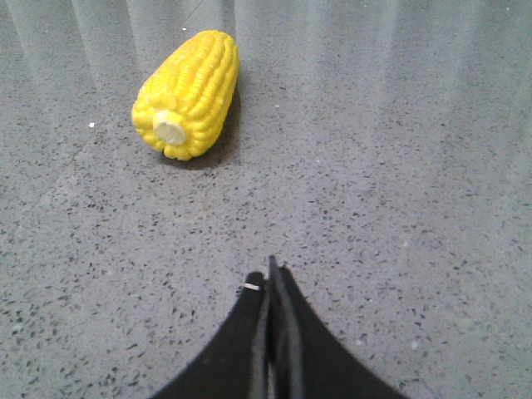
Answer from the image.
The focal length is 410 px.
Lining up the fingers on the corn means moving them 48 mm left and 37 mm up.
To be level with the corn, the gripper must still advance 124 mm.
